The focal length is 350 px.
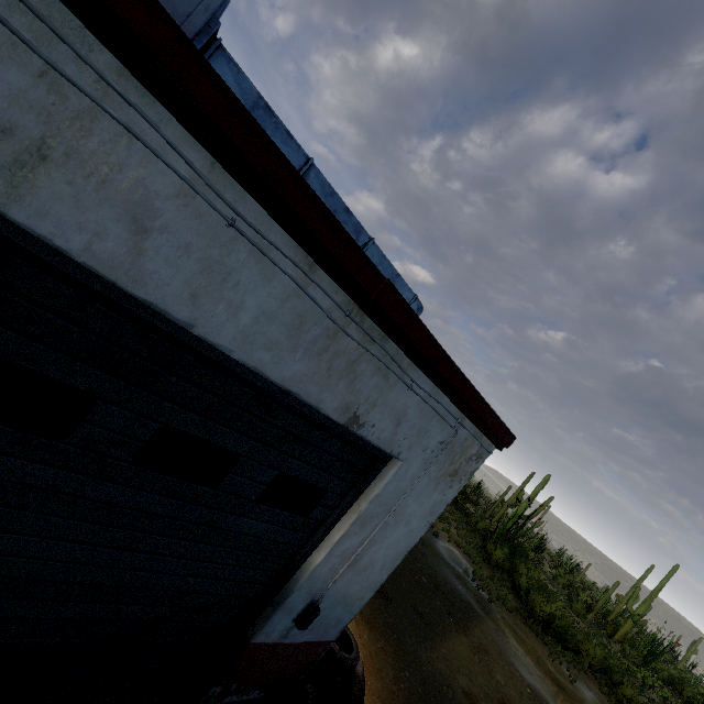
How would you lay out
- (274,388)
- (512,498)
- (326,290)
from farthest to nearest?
1. (512,498)
2. (274,388)
3. (326,290)

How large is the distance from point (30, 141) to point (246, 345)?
1305 millimetres

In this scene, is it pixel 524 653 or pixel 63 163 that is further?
pixel 524 653

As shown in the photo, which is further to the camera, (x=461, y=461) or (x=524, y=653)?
(x=524, y=653)

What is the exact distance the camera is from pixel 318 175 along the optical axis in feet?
10.6

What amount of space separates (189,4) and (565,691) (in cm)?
2069

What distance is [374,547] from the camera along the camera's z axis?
3988 mm

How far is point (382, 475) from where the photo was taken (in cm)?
362

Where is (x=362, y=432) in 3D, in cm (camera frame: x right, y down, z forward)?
(9, 71, 310)

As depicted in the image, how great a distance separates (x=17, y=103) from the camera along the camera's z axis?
1.35 meters

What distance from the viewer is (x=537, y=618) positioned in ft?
58.6

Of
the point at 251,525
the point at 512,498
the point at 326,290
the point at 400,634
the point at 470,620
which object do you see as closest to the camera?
the point at 326,290

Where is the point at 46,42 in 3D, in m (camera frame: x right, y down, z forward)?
(-1.15, -1.17, 1.33)

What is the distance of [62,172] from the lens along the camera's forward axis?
1.49 meters

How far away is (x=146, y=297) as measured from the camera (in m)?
1.84

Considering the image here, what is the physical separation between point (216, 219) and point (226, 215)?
0.06 metres

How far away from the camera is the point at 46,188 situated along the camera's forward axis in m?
1.49

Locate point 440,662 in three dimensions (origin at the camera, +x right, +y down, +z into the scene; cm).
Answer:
(205, 719, 815)

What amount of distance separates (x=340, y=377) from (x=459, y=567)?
1841 cm

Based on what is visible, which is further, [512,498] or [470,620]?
[512,498]

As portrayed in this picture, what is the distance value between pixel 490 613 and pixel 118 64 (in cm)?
1878

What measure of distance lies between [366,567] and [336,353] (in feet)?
9.53

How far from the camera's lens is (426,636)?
8.70 metres
